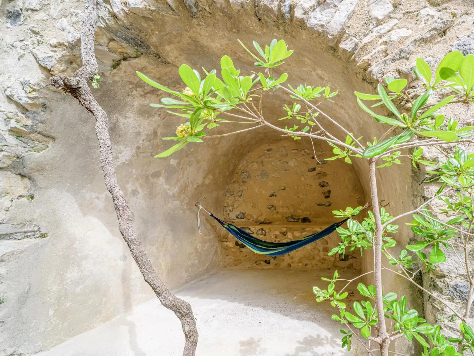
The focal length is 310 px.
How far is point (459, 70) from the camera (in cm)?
49.3
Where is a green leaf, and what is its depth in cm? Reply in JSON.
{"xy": [379, 116], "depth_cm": 51.5}
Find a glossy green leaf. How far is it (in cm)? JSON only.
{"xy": [158, 84], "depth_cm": 53.6}
